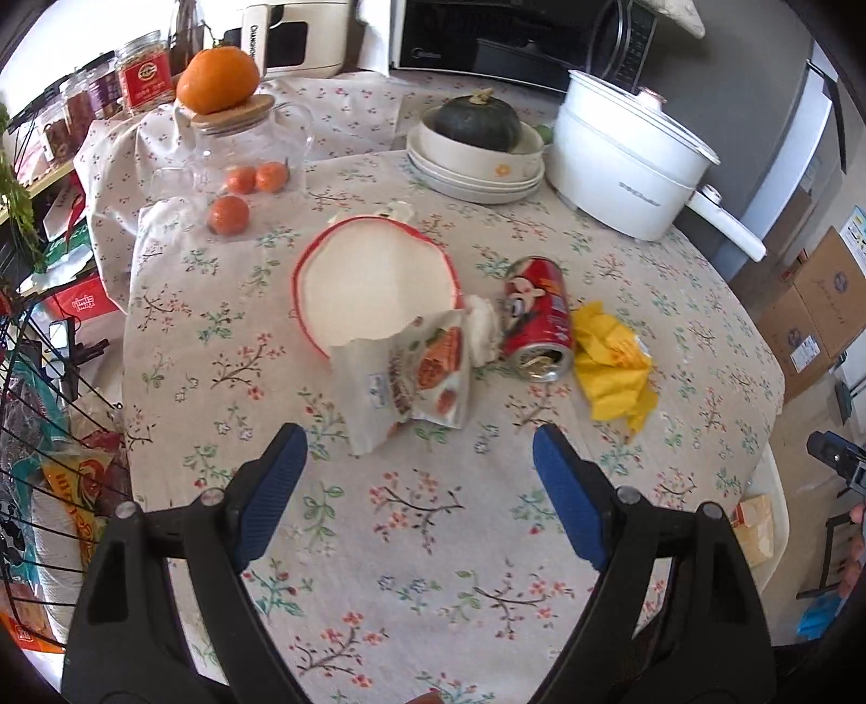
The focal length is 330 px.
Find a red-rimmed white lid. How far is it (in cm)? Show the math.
Position in the image: (371, 272)
Opposite edges: (295, 307), (439, 248)
Apparent span = √((439 - 295)² + (307 - 248)²) = 156 px
Actual span ≈ 11.3 cm
Depth = focal length · actual span / apparent span = 330 · 11.3 / 156 = 23.9 cm
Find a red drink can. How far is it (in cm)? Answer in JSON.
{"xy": [536, 345], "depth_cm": 20.3}
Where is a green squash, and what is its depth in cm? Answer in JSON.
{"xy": [482, 121], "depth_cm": 29.5}
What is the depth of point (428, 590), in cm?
15.1
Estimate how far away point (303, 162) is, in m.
0.343
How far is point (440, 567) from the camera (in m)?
0.160
